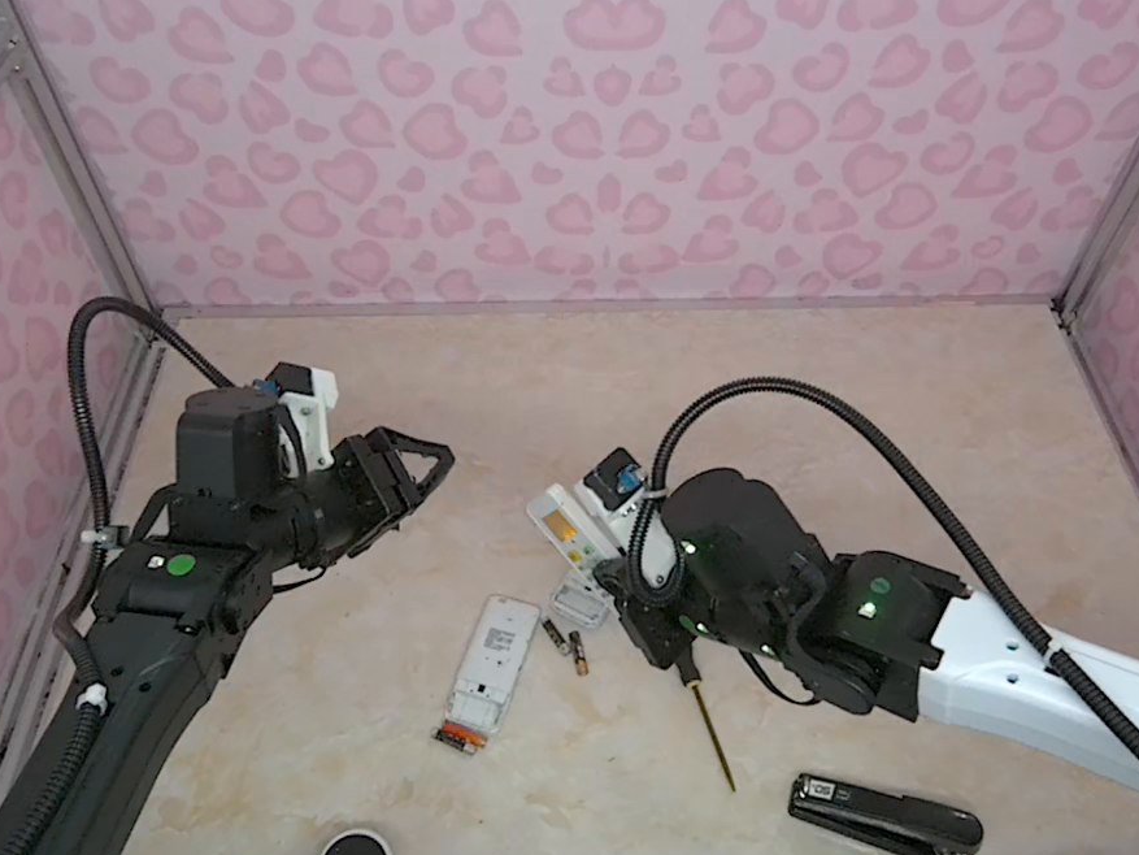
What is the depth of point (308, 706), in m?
0.92
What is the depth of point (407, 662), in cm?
93.3
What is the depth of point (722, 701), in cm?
90.9
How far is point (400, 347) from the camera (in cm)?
119.9
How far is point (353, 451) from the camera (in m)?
0.68
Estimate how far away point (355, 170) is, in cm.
110.6
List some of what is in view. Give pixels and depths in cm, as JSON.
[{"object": "white remote control", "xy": [500, 642], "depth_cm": 92.7}, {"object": "black stapler", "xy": [943, 837], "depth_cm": 79.4}]
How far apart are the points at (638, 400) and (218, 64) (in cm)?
58.0
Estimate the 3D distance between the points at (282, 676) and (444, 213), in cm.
54.8
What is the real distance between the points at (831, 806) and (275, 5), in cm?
89.7
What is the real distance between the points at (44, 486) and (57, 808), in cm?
69.5
